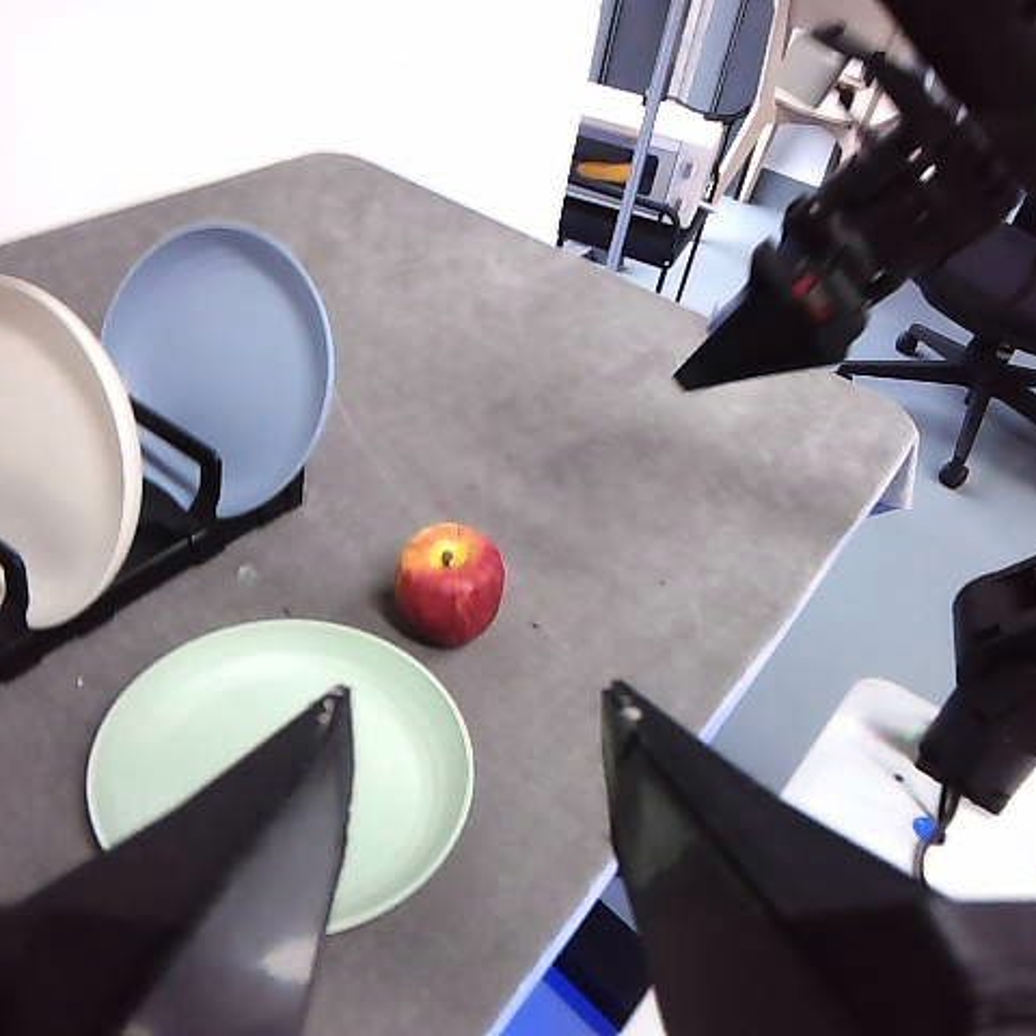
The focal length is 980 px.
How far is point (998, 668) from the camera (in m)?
0.548
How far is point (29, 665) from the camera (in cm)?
58.2
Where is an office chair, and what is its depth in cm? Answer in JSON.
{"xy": [1026, 324], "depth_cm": 219.6}
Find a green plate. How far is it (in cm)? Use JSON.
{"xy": [216, 706], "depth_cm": 57.1}
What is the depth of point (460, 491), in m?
0.760
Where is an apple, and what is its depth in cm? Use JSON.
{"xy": [450, 583], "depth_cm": 59.4}
